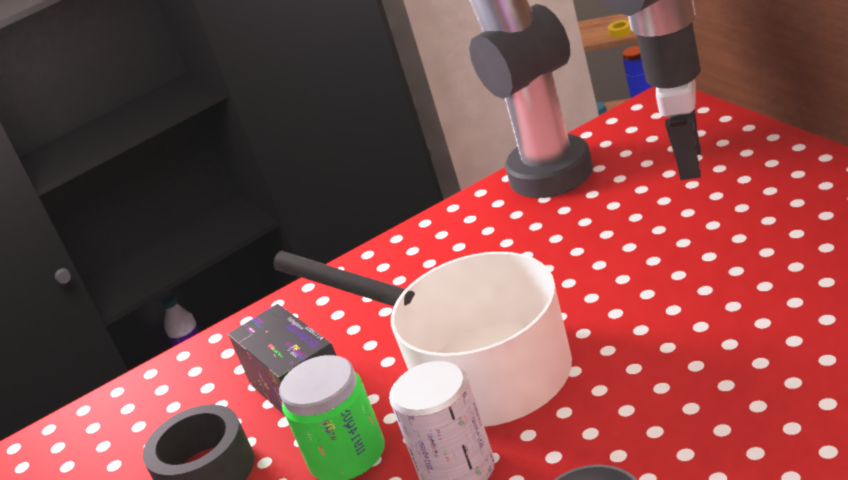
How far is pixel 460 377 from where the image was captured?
3.645 feet

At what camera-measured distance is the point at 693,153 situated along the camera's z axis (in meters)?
1.269

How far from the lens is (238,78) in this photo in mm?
2283

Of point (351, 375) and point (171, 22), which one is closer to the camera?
point (351, 375)

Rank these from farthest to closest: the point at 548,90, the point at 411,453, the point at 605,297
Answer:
the point at 548,90 > the point at 605,297 > the point at 411,453

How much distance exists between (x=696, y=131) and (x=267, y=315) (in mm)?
508

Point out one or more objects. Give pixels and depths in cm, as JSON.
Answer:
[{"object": "jar", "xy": [331, 418], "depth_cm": 115.8}, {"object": "can", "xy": [442, 423], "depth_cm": 109.3}]

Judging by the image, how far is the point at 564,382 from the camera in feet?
4.057

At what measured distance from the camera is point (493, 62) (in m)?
1.468

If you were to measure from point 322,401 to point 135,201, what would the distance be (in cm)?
144.0

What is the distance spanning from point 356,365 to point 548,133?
1.282ft

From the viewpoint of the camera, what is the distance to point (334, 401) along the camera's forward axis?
1156mm

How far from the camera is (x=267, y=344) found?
130.5 centimetres

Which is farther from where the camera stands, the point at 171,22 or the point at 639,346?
the point at 171,22

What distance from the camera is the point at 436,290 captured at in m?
1.311

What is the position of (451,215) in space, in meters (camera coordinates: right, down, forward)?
(0.035, -0.032, 1.576)

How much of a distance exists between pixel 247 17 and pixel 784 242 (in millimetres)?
1171

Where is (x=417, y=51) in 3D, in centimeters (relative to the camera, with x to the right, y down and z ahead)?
(-1.1, -32.8, 213.2)
